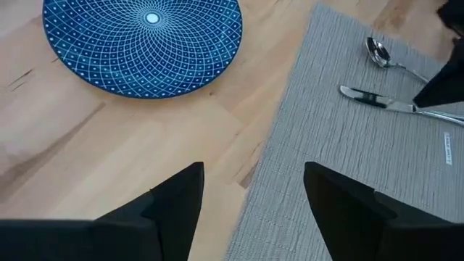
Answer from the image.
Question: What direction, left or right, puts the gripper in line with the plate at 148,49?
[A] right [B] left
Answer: [B] left

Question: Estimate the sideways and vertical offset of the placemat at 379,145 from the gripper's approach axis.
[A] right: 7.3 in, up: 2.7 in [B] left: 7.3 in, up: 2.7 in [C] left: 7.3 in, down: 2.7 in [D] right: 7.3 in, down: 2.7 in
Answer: [D] right: 7.3 in, down: 2.7 in

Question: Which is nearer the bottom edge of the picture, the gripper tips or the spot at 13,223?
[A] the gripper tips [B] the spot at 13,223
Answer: [B] the spot at 13,223

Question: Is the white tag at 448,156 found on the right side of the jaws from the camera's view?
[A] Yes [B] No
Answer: [A] Yes

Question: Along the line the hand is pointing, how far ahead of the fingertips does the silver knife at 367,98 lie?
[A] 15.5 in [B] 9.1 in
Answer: [B] 9.1 in

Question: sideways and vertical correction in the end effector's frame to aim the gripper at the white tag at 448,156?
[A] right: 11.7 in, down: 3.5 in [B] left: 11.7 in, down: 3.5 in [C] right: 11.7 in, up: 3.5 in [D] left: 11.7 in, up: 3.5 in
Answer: [A] right: 11.7 in, down: 3.5 in

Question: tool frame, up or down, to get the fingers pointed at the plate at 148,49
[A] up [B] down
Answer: [A] up

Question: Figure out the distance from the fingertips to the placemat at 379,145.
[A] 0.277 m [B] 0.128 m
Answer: [A] 0.277 m

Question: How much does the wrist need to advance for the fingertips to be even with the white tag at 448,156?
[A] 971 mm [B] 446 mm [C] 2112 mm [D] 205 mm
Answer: [D] 205 mm

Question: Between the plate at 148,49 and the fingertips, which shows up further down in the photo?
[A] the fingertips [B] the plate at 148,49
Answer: [A] the fingertips

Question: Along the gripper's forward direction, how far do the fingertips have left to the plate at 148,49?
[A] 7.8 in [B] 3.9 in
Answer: [A] 7.8 in

